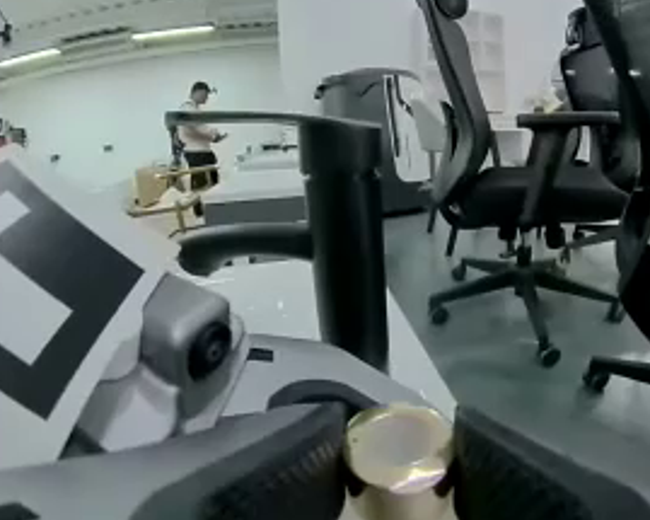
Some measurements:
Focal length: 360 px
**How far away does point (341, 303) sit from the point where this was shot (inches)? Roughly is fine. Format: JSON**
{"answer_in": 8}

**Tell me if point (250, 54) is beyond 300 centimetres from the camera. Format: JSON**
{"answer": true}

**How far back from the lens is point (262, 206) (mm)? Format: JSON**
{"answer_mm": 1160}

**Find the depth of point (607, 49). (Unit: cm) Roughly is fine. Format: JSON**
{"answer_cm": 45}

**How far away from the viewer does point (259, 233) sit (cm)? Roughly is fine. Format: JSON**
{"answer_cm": 20}

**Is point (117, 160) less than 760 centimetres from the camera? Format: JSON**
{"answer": true}

